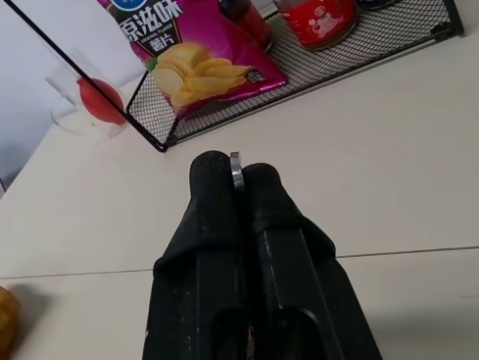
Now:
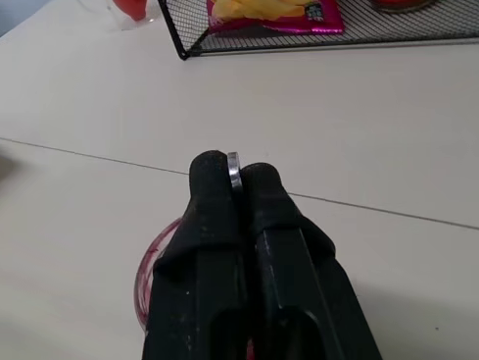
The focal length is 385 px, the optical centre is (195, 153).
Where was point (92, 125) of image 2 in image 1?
[102, 241]
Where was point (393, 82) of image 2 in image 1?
[337, 120]
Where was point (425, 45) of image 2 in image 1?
[357, 73]
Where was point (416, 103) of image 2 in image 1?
[360, 135]
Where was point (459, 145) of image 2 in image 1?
[403, 168]
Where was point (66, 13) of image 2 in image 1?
[64, 134]
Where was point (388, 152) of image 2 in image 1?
[345, 194]
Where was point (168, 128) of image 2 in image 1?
[163, 226]
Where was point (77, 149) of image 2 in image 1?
[94, 269]
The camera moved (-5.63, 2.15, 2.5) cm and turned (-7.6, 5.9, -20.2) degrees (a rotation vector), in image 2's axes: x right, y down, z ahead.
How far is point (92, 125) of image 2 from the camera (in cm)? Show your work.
Match in image 1: (102, 241)
Lens distortion: small
Corrected for the turn = (102, 241) rotated by (7.6, -5.9, 20.2) degrees = (45, 147)
Shift in x = 45 - 92 = -47 px
Pixels from centre = 45 - 195 = -150 px
Depth = (focal length * move right - pixels from centre * move ahead) / shift = (385 * (-5.63) - (-150) * 2.5) / (-47) = (-2167.55 - (-375)) / (-47) = -1792.55 / (-47) = 38.1 cm
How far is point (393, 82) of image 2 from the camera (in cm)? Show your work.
Match in image 1: (337, 120)
Lens distortion: small
Corrected for the turn = (337, 120) rotated by (7.6, -5.9, 20.2) degrees = (307, 114)
Shift in x = 307 - 393 = -86 px
Pixels from centre = 307 - 195 = 112 px
Depth = (focal length * move right - pixels from centre * move ahead) / shift = (385 * (-5.63) - 112 * 2.5) / (-86) = (-2167.55 - 280) / (-86) = -2447.55 / (-86) = 28.5 cm
